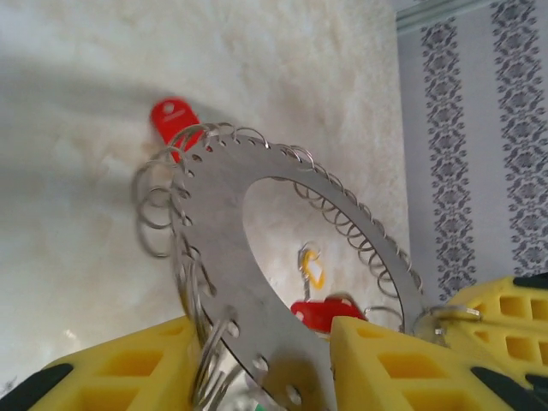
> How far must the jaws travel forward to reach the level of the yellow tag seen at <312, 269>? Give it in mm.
I'd say 200 millimeters.
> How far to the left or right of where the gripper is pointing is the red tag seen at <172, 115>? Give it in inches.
2.2 inches to the left to line up with the red tag seen at <172, 115>.
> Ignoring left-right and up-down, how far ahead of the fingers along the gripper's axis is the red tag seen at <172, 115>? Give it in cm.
It's 12.7 centimeters.
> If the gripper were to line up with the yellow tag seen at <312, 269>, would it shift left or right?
Right, I think.
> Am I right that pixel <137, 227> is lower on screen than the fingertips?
No.
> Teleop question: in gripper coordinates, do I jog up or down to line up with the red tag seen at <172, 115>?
In gripper coordinates, pointing straight at the red tag seen at <172, 115> requires the gripper to move up.
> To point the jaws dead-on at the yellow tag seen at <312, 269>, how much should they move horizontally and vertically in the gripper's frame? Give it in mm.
The sideways and vertical offset from the gripper's axis to the yellow tag seen at <312, 269> is 41 millimeters to the right and 125 millimeters down.
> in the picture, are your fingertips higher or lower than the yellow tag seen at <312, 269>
In the picture, the fingertips appear lower than the yellow tag seen at <312, 269>.
